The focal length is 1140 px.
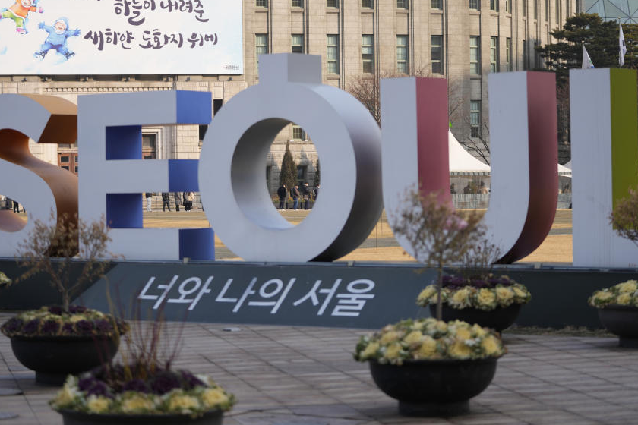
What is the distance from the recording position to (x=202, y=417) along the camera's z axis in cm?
740

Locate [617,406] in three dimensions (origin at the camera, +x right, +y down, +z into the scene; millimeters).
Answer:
(2763, 1799, 10546)

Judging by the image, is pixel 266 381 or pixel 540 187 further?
pixel 540 187

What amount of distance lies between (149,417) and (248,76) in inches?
2810

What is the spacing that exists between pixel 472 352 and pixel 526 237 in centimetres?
740

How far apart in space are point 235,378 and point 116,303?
6945mm

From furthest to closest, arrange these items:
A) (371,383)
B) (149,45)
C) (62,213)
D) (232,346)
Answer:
(149,45)
(62,213)
(232,346)
(371,383)

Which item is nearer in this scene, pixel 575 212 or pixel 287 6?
pixel 575 212

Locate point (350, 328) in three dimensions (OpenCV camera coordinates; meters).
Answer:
(0.46, 1.70, 16.74)

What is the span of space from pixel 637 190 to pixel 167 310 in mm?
7558

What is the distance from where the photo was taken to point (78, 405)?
24.5ft

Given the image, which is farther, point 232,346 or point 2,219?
point 2,219

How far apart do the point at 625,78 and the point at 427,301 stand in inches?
203

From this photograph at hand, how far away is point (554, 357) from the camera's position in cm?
1369

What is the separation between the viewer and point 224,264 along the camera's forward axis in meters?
18.4

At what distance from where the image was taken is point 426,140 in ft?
56.3

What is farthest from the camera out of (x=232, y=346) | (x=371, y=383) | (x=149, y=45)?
(x=149, y=45)

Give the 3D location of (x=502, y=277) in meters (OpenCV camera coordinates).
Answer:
(2.41, 0.85, 14.94)

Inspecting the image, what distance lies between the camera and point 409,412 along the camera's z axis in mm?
10123

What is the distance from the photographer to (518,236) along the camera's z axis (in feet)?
54.5

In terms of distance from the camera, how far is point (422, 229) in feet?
35.6

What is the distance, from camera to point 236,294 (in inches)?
706

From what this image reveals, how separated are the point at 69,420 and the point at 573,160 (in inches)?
426
